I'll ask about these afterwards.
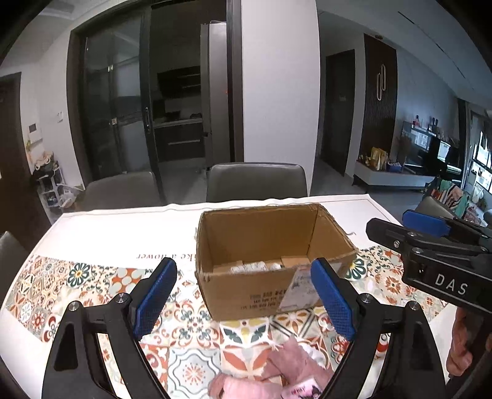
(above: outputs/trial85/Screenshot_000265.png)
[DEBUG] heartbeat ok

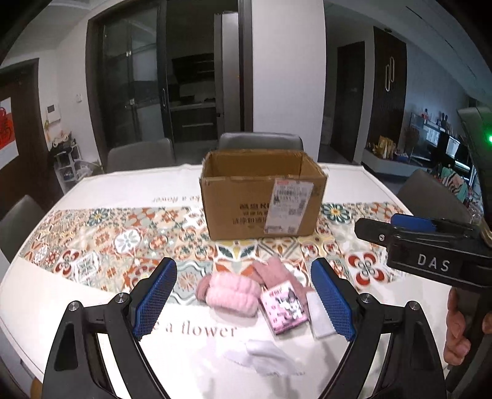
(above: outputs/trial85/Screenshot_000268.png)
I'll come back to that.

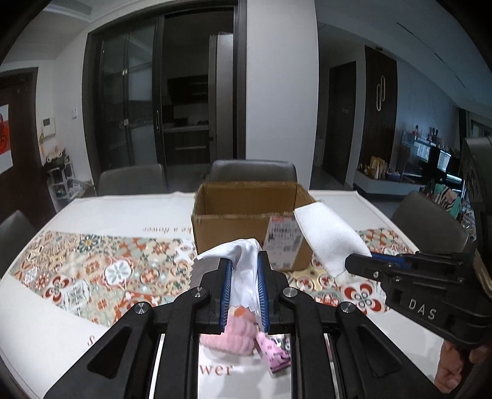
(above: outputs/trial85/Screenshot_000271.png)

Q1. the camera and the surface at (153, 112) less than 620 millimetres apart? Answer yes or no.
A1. No.

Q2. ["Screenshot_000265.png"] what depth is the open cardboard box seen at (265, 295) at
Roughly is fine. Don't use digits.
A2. Two hundred fifty-four millimetres.

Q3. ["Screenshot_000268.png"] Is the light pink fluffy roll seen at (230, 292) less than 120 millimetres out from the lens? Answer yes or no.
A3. No.

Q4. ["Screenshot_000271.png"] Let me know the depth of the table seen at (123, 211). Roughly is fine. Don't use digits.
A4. Six hundred six millimetres.

